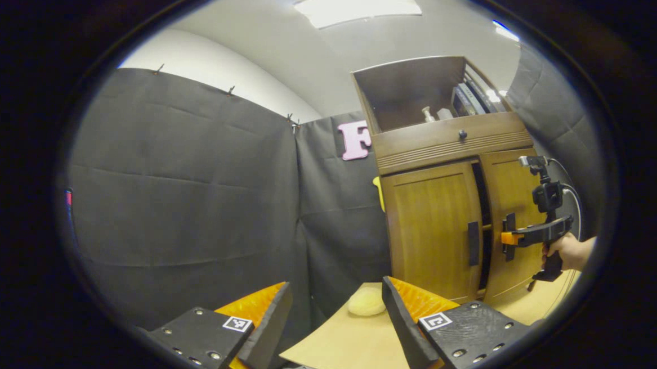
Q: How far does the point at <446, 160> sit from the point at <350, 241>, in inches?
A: 24.8 inches
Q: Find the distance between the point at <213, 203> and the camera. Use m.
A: 0.556 metres
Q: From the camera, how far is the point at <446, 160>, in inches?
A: 16.1 inches
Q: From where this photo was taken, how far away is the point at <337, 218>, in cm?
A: 87.5 centimetres
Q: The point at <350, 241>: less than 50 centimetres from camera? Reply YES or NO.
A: NO
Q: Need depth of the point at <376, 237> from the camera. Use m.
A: 0.796 metres
